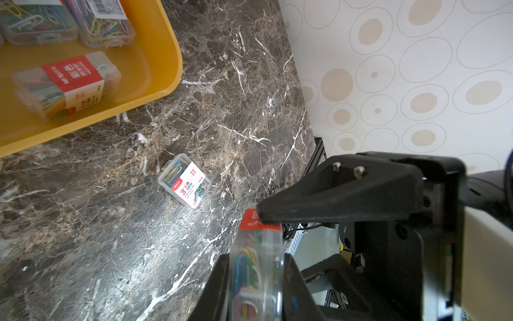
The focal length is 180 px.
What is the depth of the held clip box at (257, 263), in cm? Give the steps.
Actual span ≈ 2.3 cm
Endpoints: (229, 262), (283, 264)
Span in the image = √((283 - 229)² + (264 - 262)²) = 54 px
Depth = focal length · actual span / span in the image = 180 · 2.3 / 54 = 7.7 cm
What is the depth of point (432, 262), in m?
0.089
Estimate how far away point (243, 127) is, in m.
0.391
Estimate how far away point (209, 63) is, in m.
0.327
